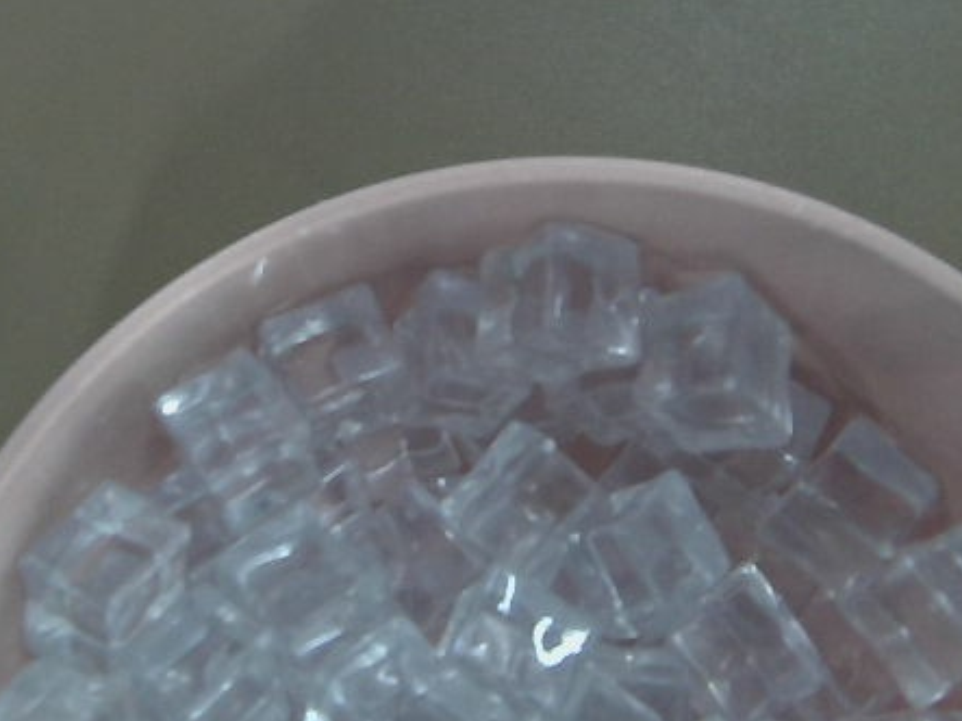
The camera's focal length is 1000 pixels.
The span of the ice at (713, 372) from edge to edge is 2.6 cm.
